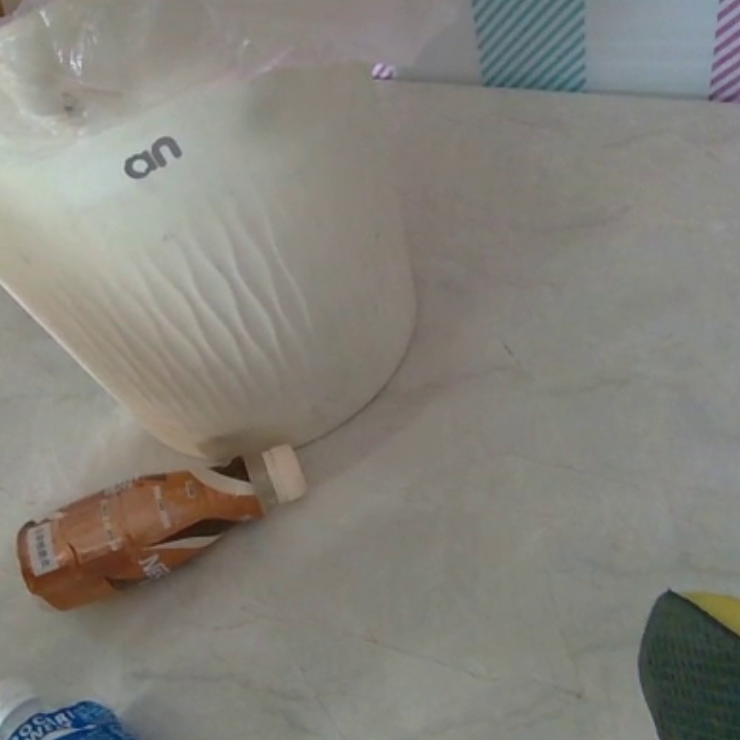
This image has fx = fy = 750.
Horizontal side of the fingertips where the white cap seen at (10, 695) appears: left
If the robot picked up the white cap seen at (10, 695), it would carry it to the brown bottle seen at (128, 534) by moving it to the right in the frame.
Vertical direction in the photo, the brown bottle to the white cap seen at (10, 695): down.
